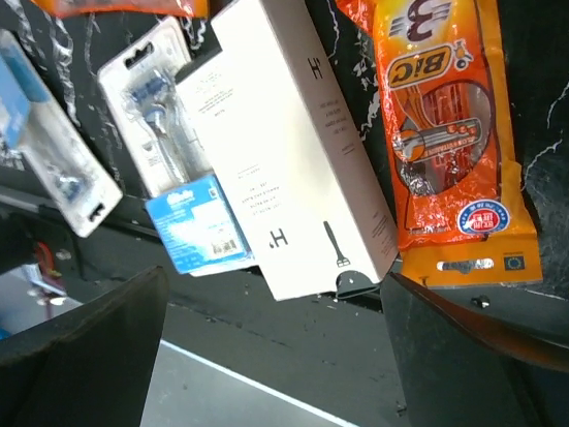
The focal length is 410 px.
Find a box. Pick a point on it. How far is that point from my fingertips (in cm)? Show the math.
Where the fingertips would meet: pixel (269, 280), depth ≈ 14.9 cm
Box: pixel (264, 103), depth ≈ 21.6 cm
Forward = object depth − fingertip depth = 21.6 − 14.9 = 6.7 cm
Right of the fingertips ≈ -0.4 cm
Down from the fingertips ≈ -8.5 cm
Straight-line distance = √(forward² + right² + down²) = √(6.7² + (-0.4)² + (-8.5)²) = 10.8 cm
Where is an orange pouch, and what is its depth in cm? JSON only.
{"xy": [467, 229], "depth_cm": 21.9}
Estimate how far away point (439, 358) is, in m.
0.095
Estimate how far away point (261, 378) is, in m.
0.384
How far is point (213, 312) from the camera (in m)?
0.385
